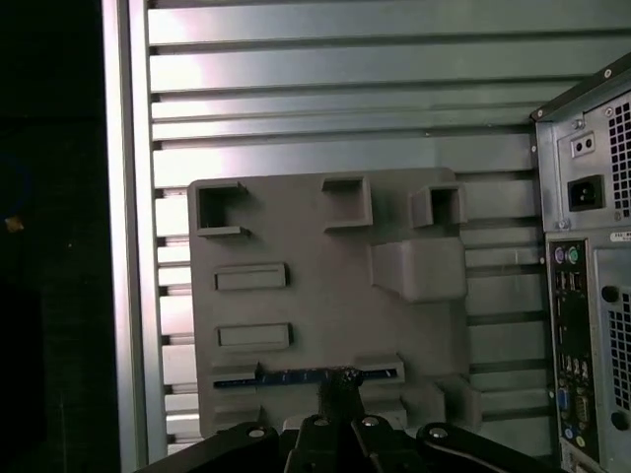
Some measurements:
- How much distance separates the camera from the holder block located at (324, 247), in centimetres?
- Somewhere near 31.1 cm.
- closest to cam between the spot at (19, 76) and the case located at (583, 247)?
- Closer: the case located at (583, 247)
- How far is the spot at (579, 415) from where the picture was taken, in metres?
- Its depth is about 0.281 m.
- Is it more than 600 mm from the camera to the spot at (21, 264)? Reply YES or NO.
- YES
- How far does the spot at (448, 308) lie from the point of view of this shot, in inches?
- Close to 12.4 in.
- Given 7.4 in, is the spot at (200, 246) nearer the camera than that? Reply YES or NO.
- NO
